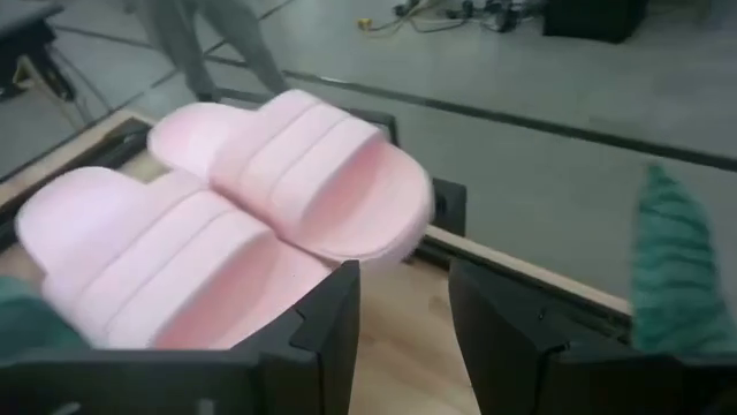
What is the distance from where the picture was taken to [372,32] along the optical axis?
9.117ft

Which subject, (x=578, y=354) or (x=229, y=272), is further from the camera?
(x=229, y=272)

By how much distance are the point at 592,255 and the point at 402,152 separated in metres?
1.272

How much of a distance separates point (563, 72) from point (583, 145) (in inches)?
24.98

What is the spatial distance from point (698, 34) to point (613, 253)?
1682 millimetres

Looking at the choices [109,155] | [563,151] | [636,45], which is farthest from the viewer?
[636,45]

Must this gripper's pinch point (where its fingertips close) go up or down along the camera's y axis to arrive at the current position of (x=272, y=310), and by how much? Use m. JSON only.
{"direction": "down", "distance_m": 0.032}

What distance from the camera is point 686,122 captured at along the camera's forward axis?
159.9 centimetres

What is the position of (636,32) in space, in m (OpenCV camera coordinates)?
(1.558, -1.032, 2.157)

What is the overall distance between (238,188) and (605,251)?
4.497ft

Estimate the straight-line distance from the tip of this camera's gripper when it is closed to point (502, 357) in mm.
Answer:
41

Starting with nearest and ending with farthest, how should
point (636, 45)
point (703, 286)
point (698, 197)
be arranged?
point (703, 286), point (698, 197), point (636, 45)

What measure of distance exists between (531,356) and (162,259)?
0.554ft

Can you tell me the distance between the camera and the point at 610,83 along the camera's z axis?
1877mm

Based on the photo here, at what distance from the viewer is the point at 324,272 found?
0.646 ft

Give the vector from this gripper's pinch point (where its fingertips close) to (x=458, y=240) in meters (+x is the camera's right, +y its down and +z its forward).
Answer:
(0.085, 0.014, 0.291)

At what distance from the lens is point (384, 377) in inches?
12.70

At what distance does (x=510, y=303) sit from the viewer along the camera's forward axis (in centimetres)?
7.6

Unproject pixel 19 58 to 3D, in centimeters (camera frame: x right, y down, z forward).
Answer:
(-75.7, -32.7, 80.1)

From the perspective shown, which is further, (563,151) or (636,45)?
(636,45)

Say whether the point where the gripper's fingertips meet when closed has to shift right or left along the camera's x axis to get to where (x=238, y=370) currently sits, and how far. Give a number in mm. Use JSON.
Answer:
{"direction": "left", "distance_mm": 23}

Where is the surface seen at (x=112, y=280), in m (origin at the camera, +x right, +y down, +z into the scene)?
(-0.120, 0.033, 0.173)

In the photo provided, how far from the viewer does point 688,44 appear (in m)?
1.986

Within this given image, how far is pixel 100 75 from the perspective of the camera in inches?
121.08

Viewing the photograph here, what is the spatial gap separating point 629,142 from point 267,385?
1.936 metres

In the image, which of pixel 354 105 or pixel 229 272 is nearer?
pixel 229 272

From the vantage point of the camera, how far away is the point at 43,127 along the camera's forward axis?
259.3cm
